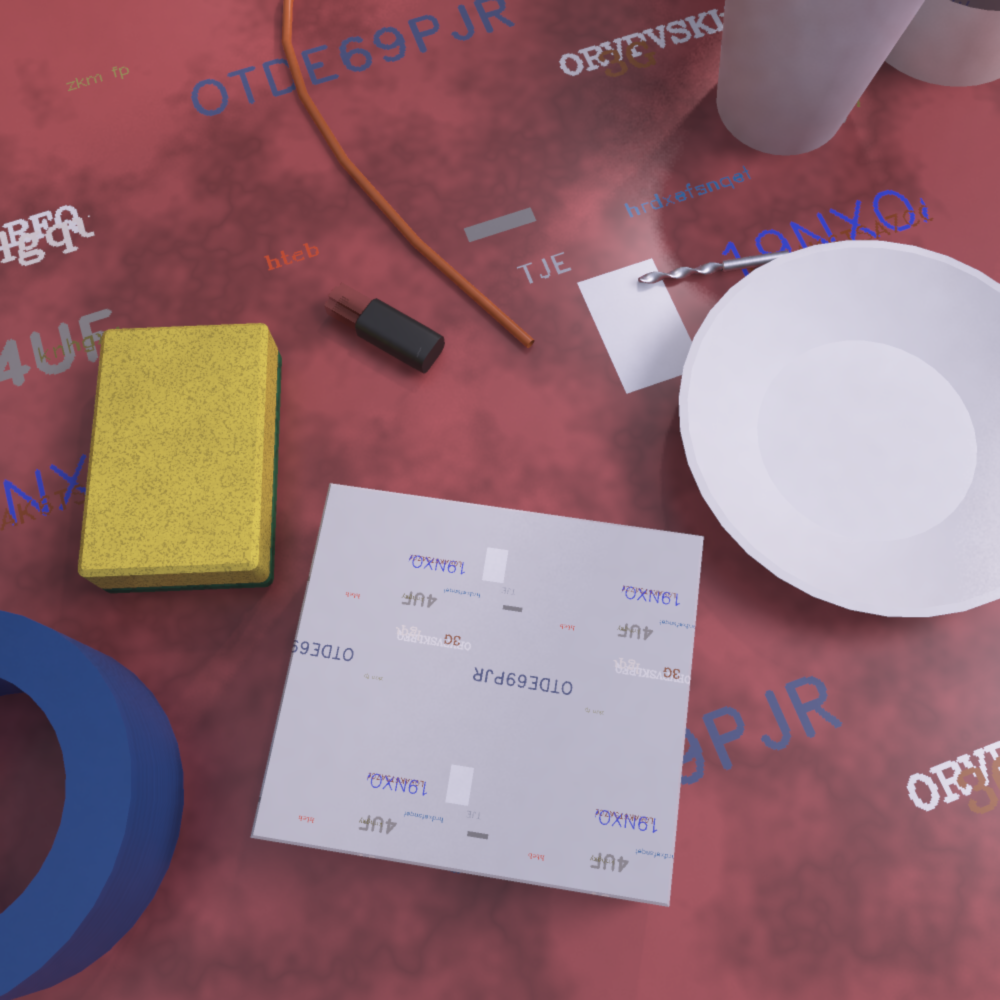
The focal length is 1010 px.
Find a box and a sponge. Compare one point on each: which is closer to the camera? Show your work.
Box: at (488, 694), depth: about 29.6 cm
Sponge: at (183, 460), depth: about 34.1 cm
Comparison: 29.6 < 34.1
Closer: box
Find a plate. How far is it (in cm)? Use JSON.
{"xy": [855, 425], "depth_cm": 36.5}
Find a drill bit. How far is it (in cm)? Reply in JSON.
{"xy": [714, 267], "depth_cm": 38.8}
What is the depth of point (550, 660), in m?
0.299
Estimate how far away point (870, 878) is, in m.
0.319
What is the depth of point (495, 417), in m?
0.372
